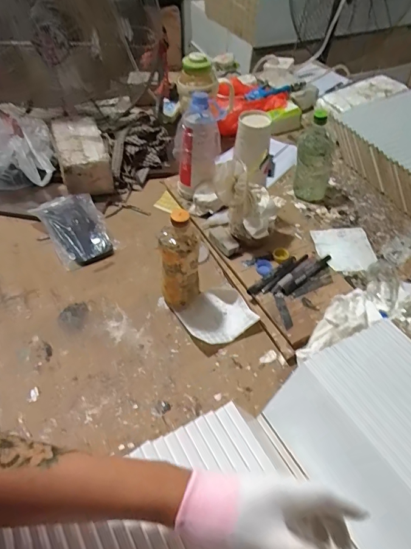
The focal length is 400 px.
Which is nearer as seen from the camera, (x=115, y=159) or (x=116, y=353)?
(x=116, y=353)

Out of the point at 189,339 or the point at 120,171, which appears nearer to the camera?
the point at 189,339

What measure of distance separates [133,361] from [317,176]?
2.051 feet

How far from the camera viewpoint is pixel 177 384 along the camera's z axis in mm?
646

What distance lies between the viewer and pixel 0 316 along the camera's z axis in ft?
2.31

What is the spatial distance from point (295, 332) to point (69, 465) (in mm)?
452

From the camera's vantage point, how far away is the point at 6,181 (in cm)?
93.4

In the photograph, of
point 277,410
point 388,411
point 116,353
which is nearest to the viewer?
point 388,411

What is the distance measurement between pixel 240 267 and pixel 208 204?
0.17 metres

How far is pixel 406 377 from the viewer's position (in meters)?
0.52

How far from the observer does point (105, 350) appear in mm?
674

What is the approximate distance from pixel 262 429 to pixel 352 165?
79.7 centimetres

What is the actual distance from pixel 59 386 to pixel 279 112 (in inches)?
39.27

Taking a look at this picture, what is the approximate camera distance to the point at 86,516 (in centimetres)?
32.4

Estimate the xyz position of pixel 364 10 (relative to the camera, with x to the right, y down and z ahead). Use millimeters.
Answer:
(747, -1242, 1864)

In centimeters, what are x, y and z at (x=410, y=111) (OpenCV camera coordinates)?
(55.9, -44.6, 108.3)

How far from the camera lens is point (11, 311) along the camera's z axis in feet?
2.35

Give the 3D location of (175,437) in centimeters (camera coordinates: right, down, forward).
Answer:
(-3.5, 19.1, 46.3)

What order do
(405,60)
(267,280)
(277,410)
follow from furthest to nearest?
1. (405,60)
2. (267,280)
3. (277,410)

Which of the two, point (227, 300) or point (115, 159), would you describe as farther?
point (115, 159)

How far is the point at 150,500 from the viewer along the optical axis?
32.2cm

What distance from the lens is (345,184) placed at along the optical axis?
1.07 meters

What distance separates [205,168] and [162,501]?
70.2cm
